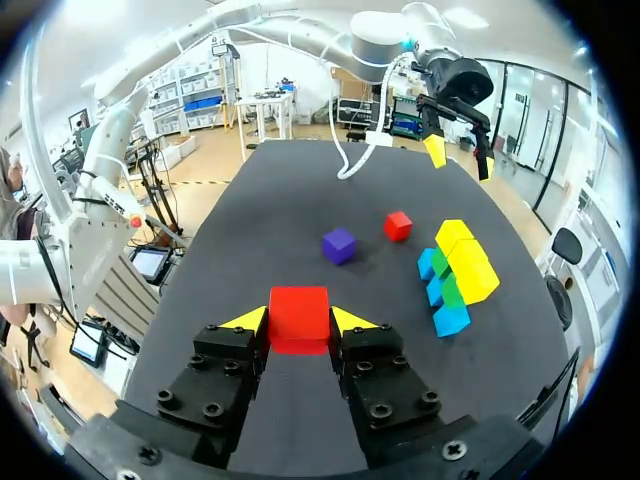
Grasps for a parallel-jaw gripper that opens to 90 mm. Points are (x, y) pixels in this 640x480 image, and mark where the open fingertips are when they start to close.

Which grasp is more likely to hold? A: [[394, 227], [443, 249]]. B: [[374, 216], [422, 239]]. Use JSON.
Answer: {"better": "B", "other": "finger_hits_object"}

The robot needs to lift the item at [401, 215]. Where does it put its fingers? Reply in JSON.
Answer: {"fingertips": [[381, 235], [412, 227]]}

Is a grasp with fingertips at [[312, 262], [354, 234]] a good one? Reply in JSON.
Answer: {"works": true}

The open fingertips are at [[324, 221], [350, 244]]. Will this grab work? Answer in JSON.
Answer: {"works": false, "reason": "finger_hits_object"}

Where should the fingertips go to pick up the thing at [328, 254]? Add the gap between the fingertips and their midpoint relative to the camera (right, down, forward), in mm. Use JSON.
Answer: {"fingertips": [[311, 261], [361, 240]], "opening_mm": 78, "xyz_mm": [41, 23, 273]}

